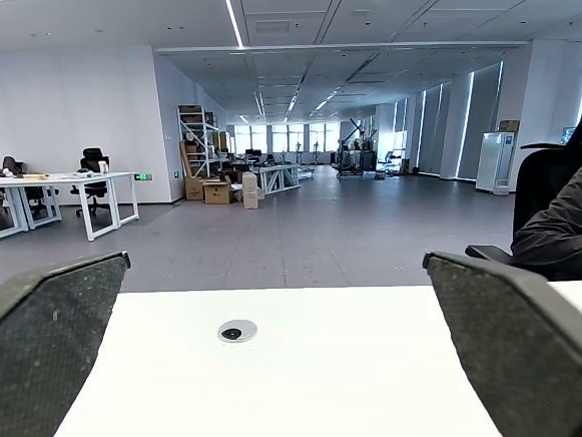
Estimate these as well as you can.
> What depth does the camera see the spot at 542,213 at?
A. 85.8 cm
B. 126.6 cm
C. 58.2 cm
A. 85.8 cm
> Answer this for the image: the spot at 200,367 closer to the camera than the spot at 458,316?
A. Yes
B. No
B. No
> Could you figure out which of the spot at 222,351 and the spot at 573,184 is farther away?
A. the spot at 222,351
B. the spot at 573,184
B. the spot at 573,184
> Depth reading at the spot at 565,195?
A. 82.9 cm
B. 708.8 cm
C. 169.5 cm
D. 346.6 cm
A. 82.9 cm
